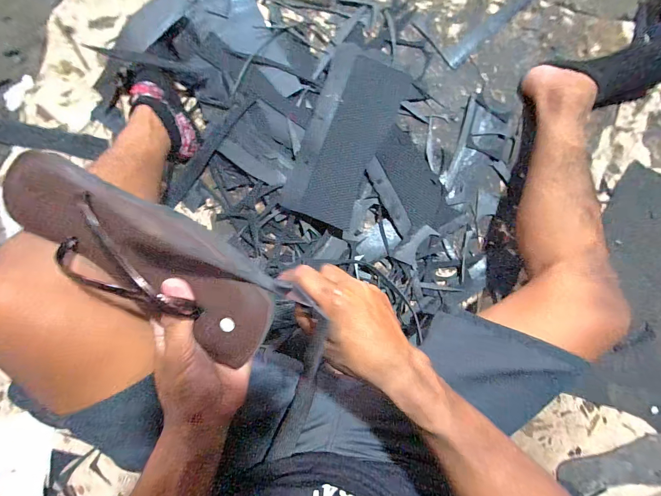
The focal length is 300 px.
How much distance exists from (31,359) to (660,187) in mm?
897

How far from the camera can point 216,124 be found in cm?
52.8

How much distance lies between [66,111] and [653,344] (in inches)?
44.85

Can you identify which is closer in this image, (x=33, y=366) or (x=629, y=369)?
(x=33, y=366)

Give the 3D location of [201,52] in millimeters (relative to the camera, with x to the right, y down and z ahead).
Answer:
(-227, -344, 530)

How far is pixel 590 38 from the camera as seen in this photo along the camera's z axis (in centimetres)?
55.5

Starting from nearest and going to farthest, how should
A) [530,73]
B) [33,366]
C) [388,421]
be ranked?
1. [33,366]
2. [388,421]
3. [530,73]

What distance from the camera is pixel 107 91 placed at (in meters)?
0.549

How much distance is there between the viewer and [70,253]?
10.13 inches

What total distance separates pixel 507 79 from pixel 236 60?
49.1 cm

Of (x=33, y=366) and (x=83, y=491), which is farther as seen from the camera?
(x=83, y=491)

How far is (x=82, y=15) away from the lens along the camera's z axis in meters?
0.550

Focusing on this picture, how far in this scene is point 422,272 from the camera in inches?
21.65

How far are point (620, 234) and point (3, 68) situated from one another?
3.835 ft

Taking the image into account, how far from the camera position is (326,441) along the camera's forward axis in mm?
369

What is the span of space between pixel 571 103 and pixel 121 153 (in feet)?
2.205

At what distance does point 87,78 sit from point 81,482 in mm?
743

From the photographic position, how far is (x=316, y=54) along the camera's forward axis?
1.786 feet

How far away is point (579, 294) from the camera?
15.13 inches

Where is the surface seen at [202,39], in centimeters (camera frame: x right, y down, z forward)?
(-22.4, -36.6, 53.1)

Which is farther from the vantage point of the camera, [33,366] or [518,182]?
[518,182]

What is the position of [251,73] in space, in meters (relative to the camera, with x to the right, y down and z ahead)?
(-0.138, -0.305, 0.527)

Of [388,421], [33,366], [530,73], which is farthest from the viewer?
[530,73]
